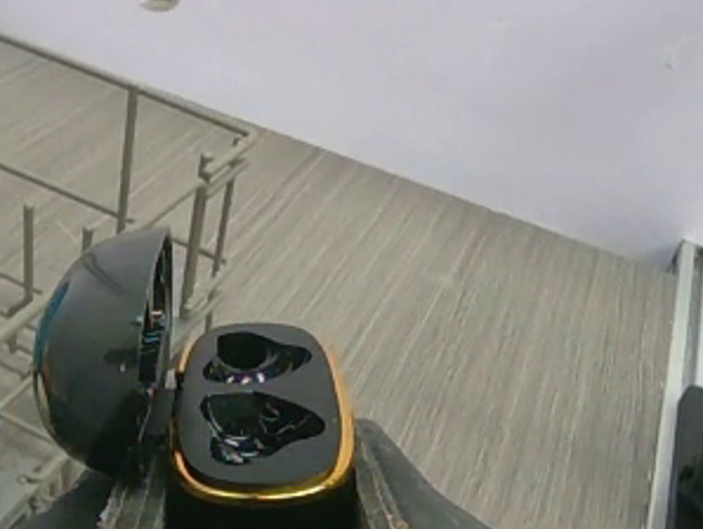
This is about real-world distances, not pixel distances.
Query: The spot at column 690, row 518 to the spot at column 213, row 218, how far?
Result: That's roughly 14.0 inches.
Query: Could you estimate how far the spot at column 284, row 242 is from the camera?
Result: About 25.3 inches from the camera.
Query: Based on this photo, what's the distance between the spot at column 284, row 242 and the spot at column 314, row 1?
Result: I'd say 9.3 inches.
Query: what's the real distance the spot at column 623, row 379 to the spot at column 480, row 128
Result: About 10.3 inches.
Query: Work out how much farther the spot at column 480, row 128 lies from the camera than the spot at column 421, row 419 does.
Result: Something like 10.0 inches.
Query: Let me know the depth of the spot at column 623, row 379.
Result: 23.4 inches, roughly.
